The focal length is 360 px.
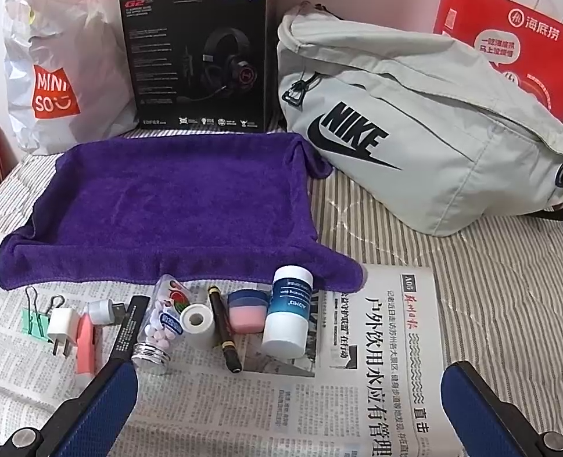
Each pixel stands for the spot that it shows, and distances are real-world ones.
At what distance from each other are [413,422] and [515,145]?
0.870 feet

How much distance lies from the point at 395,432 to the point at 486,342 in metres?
0.141

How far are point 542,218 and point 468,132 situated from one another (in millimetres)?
255

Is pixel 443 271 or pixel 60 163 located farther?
pixel 60 163

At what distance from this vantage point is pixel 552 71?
0.375 m

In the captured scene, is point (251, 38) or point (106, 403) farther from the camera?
point (251, 38)

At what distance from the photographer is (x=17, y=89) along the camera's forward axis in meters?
0.428

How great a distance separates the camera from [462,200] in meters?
0.340

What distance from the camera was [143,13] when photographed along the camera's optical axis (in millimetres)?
409

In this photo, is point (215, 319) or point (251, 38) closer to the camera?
point (215, 319)

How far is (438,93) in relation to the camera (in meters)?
0.326

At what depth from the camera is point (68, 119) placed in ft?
1.493

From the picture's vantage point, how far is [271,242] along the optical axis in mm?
375

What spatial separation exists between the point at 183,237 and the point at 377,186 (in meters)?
0.229

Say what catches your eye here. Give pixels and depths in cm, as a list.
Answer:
- white tape roll (197, 321): 29.1 cm
- pink jar (246, 310): 30.4 cm
- white-and-blue bottle (290, 312): 28.6 cm
- striped bedcover (526, 329): 30.6 cm
- black-and-gold pen (223, 329): 28.6 cm

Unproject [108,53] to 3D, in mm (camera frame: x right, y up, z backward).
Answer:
(-256, 266, -443)

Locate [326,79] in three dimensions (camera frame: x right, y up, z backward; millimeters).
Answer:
(59, 199, -447)

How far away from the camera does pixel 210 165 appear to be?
0.471 metres
